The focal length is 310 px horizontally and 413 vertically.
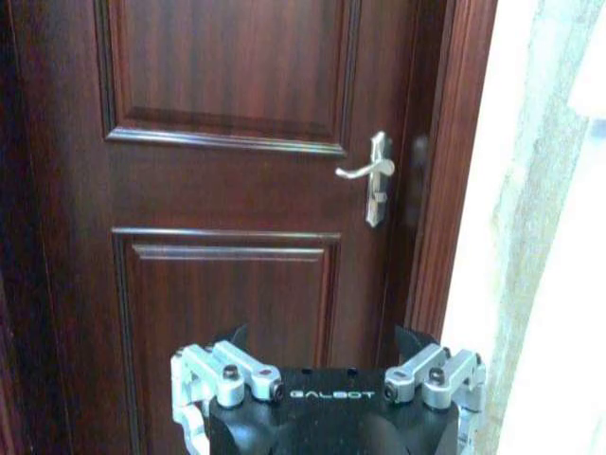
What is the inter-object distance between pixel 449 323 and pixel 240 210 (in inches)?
18.85

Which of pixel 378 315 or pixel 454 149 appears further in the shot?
pixel 378 315

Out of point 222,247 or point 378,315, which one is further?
point 378,315

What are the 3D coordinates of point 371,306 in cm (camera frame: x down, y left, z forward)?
(13.9, -15.2, 74.4)

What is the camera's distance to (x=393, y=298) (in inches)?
27.22

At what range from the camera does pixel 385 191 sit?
672 mm

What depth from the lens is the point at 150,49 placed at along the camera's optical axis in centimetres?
55.8

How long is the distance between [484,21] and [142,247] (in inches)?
27.64

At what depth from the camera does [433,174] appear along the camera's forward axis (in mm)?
572

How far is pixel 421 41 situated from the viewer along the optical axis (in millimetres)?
595

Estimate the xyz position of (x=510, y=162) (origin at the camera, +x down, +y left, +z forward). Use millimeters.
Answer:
(-98, -396, 605)

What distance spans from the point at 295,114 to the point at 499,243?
18.26 inches

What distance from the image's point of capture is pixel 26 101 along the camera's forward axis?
1.774 feet

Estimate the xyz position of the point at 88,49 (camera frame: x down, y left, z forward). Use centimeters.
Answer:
(-23.6, 38.6, 54.2)

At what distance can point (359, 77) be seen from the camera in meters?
0.624

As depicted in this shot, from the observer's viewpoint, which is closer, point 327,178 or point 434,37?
point 434,37

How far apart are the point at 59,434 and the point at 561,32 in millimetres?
1164

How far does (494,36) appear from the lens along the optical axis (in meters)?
0.546

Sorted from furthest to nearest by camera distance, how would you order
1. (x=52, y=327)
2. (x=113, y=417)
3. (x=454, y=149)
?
(x=113, y=417) → (x=52, y=327) → (x=454, y=149)

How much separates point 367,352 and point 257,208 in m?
0.387

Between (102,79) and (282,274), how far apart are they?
0.439 meters

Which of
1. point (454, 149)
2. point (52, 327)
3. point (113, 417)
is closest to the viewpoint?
point (454, 149)

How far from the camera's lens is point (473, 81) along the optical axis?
1.757ft
